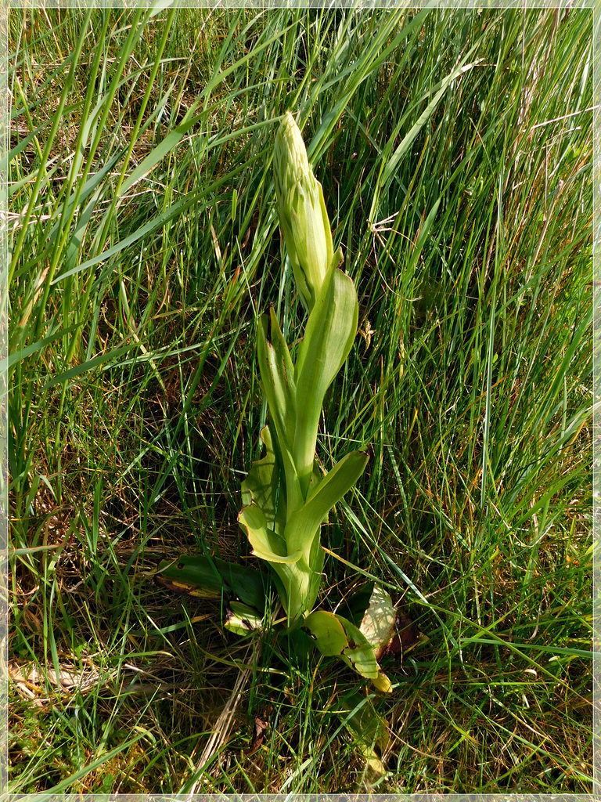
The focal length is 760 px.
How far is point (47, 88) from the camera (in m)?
0.766
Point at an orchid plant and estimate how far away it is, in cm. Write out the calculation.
Location: (293, 445)
Edge pixels: (289, 112), (293, 626)
Apparent span = √((293 − 289)² + (626 − 112)²) = 514 px
Physical span ≈ 35.3 cm
Depth = focal length × physical span ÷ apparent span = 760 × 35.3 ÷ 514 = 52.2 cm
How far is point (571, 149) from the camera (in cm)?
63.6
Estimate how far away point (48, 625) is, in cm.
57.0
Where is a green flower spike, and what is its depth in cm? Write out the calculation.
Location: (302, 212)
Edge pixels: (286, 113), (310, 310)
Apparent span = √((310 − 286)² + (310 − 113)²) = 198 px
Physical span ≈ 12.0 cm
Depth = focal length × physical span ÷ apparent span = 760 × 12.0 ÷ 198 = 46.1 cm
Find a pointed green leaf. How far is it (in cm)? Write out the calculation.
Location: (322, 363)
Edge pixels: (304, 496), (340, 271)
Apparent span = √((340 − 304)² + (496 − 271)²) = 228 px
Physical span ≈ 14.6 cm
Depth = focal length × physical span ÷ apparent span = 760 × 14.6 ÷ 228 = 48.7 cm
